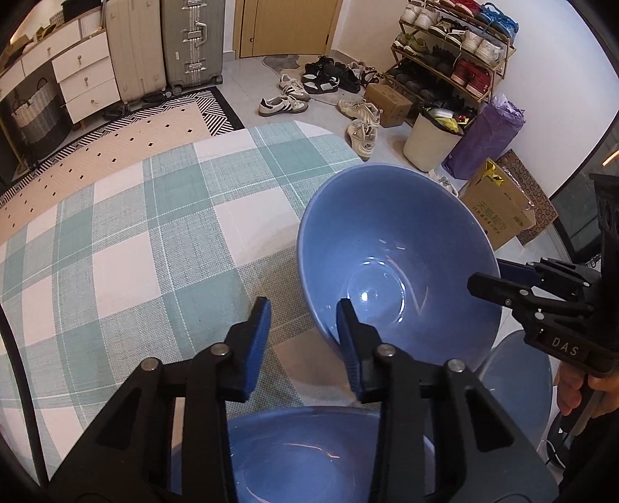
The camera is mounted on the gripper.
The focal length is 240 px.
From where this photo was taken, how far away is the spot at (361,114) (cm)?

roughly 126.8 cm

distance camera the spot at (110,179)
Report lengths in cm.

roughly 25.5 cm

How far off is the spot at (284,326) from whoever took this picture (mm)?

roughly 219 mm

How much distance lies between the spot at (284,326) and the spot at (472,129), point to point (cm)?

roughly 152.7 cm

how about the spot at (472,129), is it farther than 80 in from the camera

no

